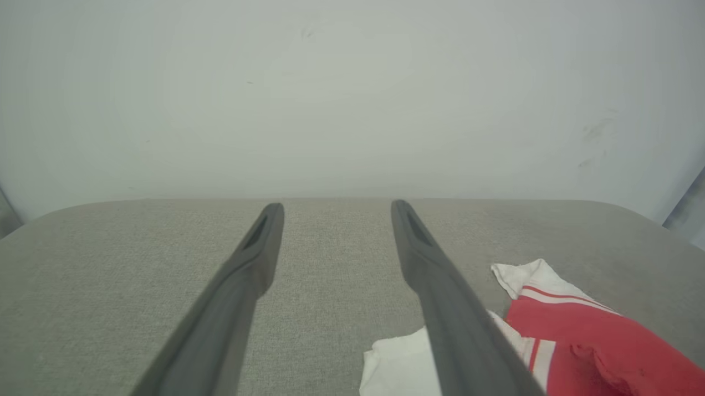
<question>closest to cam between the point at (x=244, y=257) and the garment at (x=586, y=342)? Answer in a sentence.</question>
<answer>The nearer to the camera, of the point at (x=244, y=257) and the garment at (x=586, y=342), is the point at (x=244, y=257).</answer>
<question>At what distance from the camera does the tabletop at (x=108, y=248) appear? Answer in a sentence.</question>
<answer>The distance between the lens and the tabletop at (x=108, y=248) is 31.6 centimetres.</answer>
<question>Find the real distance, not the image one, between the tabletop at (x=108, y=248) and the point at (x=541, y=114). Answer in a sentence.</question>
<answer>The 3D distance between the tabletop at (x=108, y=248) and the point at (x=541, y=114) comes to 84.3 centimetres.</answer>
<question>Find the depth of the point at (x=121, y=98). Answer in a sentence.</question>
<answer>The camera sees the point at (x=121, y=98) at a depth of 48.6 centimetres.</answer>
<question>Determine whether the point at (x=132, y=64) is positioned at a distance of less than 30 centimetres from the camera. (yes/no)</question>
<answer>no</answer>
<question>Work out how far the point at (x=328, y=245) is from the camera's viewpoint. Answer in a sentence.</question>
<answer>Looking through the camera, the point at (x=328, y=245) is about 34.4 centimetres away.</answer>
<question>Compute the norm of the vector from the point at (x=132, y=64) to the garment at (x=586, y=342). Answer in a sentence.</question>
<answer>Taking depth into account, the point at (x=132, y=64) and the garment at (x=586, y=342) are 73.7 centimetres apart.</answer>
<question>From the camera's point of view, is the point at (x=541, y=114) or the point at (x=404, y=349) farther away? Answer in a sentence.</question>
<answer>Looking at the point at (x=404, y=349) and the point at (x=541, y=114), the one further back is the point at (x=541, y=114).</answer>
